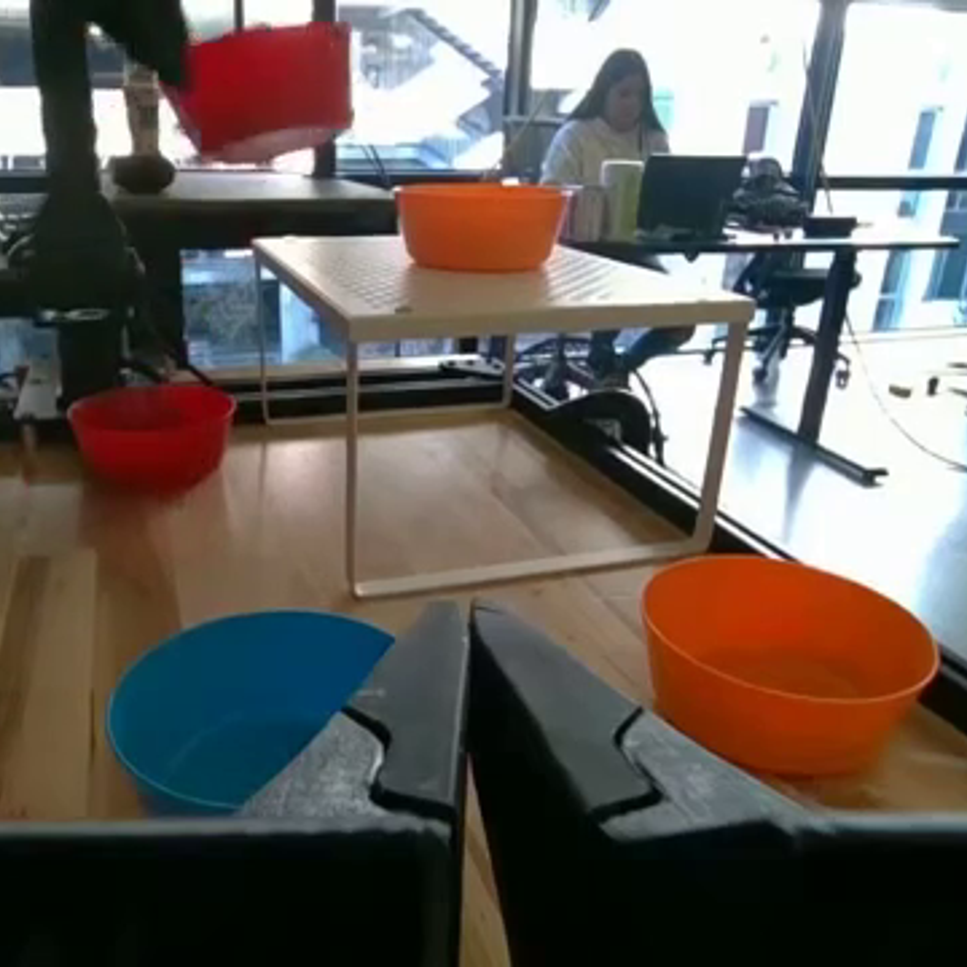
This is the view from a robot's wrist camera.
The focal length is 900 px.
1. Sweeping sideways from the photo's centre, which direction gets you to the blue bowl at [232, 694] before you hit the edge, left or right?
left
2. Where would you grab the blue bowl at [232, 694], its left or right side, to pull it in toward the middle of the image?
right
